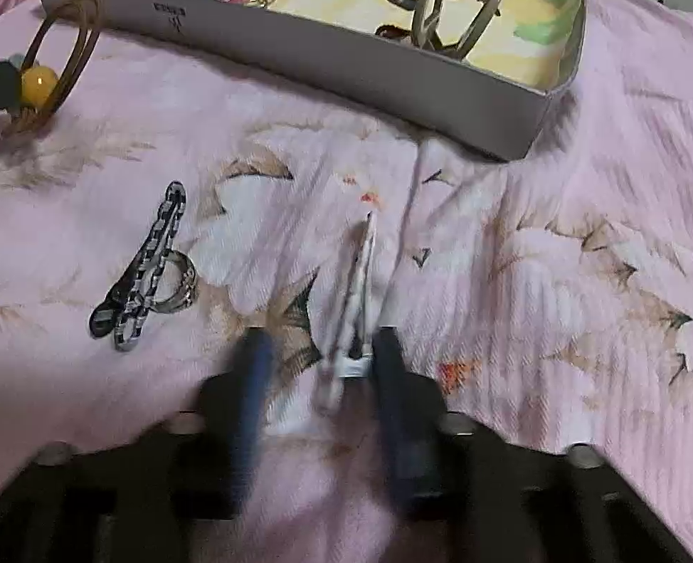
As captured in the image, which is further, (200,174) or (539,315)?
(200,174)

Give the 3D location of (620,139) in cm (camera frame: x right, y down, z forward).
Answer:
(13.2, -6.3, 17.0)

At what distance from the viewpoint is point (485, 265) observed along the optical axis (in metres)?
0.118

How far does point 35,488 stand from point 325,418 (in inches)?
2.54

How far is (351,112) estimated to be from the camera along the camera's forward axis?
16.7 cm

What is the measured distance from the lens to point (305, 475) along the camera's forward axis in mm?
89

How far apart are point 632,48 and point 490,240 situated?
0.252 meters

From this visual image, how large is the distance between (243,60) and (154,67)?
45 mm

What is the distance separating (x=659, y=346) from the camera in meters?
0.108

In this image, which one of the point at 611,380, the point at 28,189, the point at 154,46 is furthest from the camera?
the point at 154,46

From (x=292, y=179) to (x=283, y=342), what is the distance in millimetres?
57

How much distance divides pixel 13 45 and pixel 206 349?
266 millimetres

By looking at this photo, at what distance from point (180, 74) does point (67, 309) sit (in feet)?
0.402

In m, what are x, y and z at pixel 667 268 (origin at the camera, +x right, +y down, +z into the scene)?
(0.118, -0.001, 0.129)

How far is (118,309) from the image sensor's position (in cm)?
11.5

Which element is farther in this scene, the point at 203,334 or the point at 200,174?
the point at 200,174

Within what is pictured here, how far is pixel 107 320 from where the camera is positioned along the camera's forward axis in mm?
112

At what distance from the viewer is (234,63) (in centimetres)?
18.2

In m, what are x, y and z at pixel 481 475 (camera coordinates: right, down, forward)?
(0.023, 0.034, 0.068)

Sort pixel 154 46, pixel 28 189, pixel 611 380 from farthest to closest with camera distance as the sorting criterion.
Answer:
pixel 154 46 → pixel 28 189 → pixel 611 380

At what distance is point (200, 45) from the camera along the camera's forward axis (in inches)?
7.26

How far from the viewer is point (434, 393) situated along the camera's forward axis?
9.4 centimetres

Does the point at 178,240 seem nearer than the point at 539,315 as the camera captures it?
No
